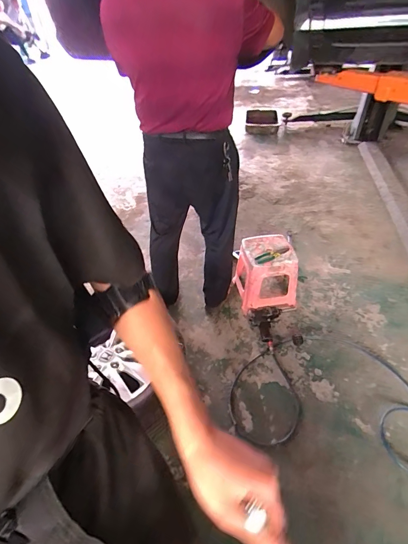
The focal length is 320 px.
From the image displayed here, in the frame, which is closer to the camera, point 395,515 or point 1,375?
point 1,375

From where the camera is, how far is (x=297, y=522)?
1.10 metres

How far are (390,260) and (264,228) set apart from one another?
77.0 cm

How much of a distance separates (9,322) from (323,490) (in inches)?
51.40

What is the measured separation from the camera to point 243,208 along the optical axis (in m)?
2.29

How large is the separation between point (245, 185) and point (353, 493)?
81.97 inches

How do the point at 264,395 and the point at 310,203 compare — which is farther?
the point at 310,203

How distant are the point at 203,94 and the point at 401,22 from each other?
0.67 metres

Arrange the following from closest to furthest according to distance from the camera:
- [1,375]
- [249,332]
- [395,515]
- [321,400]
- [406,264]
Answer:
[1,375]
[395,515]
[321,400]
[249,332]
[406,264]

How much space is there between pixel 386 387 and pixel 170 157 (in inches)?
50.63

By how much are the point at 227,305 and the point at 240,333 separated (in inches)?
8.02

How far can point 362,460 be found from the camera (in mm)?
1180

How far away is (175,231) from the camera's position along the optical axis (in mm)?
1451

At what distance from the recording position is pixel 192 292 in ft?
6.15

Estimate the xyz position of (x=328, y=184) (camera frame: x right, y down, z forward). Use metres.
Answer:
(0.963, -0.676, 2.511)

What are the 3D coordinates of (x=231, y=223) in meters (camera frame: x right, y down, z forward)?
(0.115, -0.203, 1.333)

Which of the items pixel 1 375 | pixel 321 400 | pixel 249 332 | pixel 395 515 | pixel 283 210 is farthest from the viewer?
pixel 283 210

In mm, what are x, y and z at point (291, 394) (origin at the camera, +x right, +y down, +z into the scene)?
(367, 514, 1364)

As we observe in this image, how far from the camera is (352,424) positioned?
125.4 centimetres

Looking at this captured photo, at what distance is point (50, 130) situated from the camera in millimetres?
215

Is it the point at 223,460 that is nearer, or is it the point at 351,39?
the point at 223,460

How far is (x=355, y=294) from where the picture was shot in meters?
1.76

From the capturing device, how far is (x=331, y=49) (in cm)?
125.0
